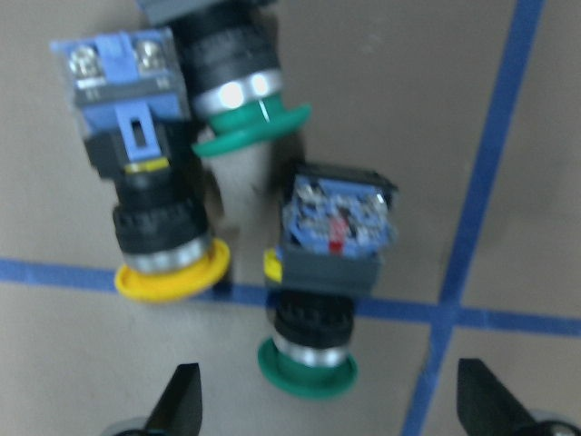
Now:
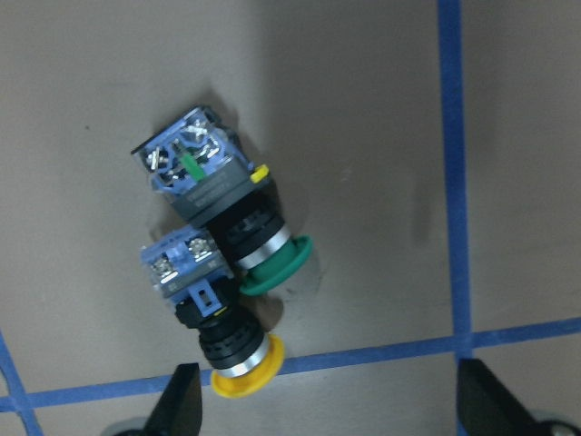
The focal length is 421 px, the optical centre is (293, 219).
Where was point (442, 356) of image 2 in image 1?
[416, 326]
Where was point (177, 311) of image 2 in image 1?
[90, 142]
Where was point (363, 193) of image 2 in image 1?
[388, 81]
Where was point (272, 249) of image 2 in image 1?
[254, 92]
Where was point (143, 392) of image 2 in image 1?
[18, 281]
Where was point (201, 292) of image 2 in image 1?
[134, 124]
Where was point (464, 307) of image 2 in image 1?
[461, 271]
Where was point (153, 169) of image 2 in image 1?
out of view
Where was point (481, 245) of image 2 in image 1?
[506, 196]
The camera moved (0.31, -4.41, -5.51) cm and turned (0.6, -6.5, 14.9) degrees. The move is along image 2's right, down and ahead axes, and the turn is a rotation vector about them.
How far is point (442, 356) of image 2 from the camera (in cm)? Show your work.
Same point in image 1: (416, 326)
Lens distortion: small
Without the rotation = (416, 326) rotated by (-0.6, 6.5, -14.9) degrees = (495, 292)
Disparity in y = 292 - 356 = -64 px
Pixels from centre = 292 - 219 = 73 px
Depth = (focal length * move down - pixels from centre * move ahead) / disparity = (421 * (-4.41) - 73 * (-5.51)) / (-64) = (-1856.61 - (-402.23)) / (-64) = -1454.38 / (-64) = 22.7 cm
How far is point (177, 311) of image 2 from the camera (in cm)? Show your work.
Same point in image 1: (90, 142)
Lens distortion: small
Without the rotation = (90, 142) rotated by (-0.6, 6.5, -14.9) degrees = (134, 196)
Disparity in y = 196 - 311 = -115 px
Pixels from centre = 196 - 219 = -23 px
Depth = (focal length * move down - pixels from centre * move ahead) / disparity = (421 * (-4.41) - (-23) * (-5.51)) / (-115) = (-1856.61 - 126.73) / (-115) = -1983.34 / (-115) = 17.2 cm
